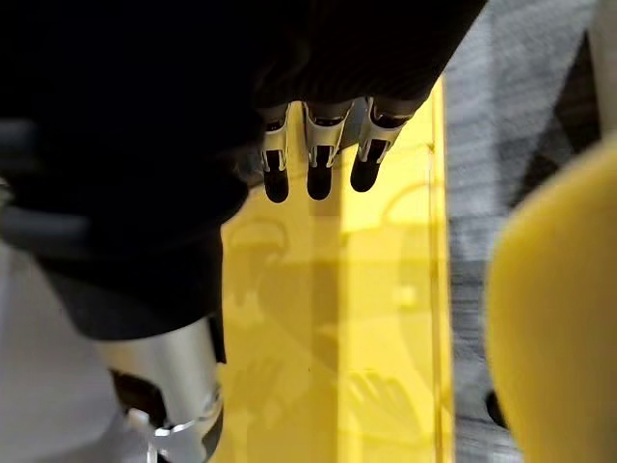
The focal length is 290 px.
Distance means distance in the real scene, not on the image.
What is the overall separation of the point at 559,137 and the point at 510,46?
202 mm

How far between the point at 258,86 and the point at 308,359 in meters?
0.440

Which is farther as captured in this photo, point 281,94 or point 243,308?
point 243,308

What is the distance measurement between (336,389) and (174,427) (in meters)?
0.396

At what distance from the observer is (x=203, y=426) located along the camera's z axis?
7.6 cm

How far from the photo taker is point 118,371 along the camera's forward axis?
0.065 m

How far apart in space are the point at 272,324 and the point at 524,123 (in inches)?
22.33

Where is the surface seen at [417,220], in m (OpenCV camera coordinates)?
(0.156, -0.031, 0.388)

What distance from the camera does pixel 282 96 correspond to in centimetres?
7.3

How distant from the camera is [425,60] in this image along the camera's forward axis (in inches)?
2.66

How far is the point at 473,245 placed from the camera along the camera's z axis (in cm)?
54.7

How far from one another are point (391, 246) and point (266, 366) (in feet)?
0.915

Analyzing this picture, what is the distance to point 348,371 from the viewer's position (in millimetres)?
417

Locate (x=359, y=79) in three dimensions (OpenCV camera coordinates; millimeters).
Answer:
(14, -40, 71)

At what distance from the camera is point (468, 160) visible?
1.842 feet

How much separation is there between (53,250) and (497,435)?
696mm

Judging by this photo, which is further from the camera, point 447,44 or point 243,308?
point 243,308

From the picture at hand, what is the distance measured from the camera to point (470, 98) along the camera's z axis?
568 mm

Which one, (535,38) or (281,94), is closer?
(281,94)

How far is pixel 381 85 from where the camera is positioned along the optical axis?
0.073m

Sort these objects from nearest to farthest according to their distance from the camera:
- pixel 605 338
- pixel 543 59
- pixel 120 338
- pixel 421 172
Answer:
1. pixel 120 338
2. pixel 605 338
3. pixel 421 172
4. pixel 543 59

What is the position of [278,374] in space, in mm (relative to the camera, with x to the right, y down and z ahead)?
(-36, 210, 467)

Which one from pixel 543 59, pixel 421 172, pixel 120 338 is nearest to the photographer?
pixel 120 338
